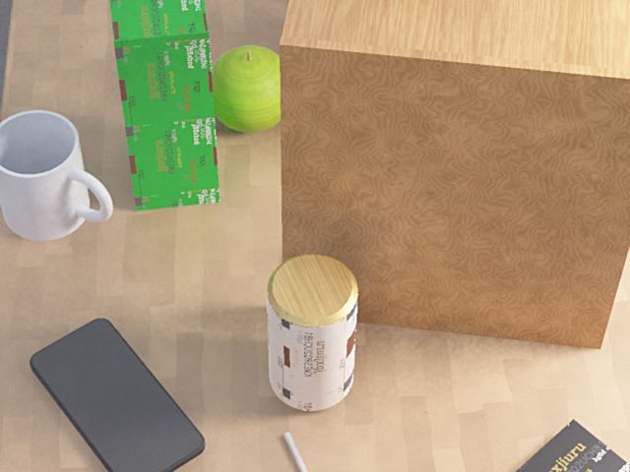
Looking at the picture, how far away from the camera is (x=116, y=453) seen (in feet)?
3.682

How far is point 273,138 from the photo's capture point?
133.4 centimetres

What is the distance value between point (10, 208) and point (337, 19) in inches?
15.11

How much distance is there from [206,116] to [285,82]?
209mm

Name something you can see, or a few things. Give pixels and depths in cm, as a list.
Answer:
- phone (116, 401): 115.1 cm
- can (311, 331): 106.7 cm

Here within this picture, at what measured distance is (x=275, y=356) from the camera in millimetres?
1119

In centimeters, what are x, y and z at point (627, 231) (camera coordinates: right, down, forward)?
(22.6, -0.3, 107.7)

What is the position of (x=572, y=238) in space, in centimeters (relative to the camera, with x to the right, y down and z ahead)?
(18.9, 0.2, 109.1)

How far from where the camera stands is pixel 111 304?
121.9cm

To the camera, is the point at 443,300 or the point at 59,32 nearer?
the point at 443,300

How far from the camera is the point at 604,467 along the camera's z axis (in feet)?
3.636

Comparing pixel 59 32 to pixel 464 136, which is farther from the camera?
pixel 59 32

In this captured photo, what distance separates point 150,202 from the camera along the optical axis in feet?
4.174

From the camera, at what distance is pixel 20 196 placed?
121.5cm

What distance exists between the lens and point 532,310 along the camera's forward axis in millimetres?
1166

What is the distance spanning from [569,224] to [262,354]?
0.892ft

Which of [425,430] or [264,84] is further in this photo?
[264,84]

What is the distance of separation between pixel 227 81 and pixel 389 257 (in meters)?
0.251
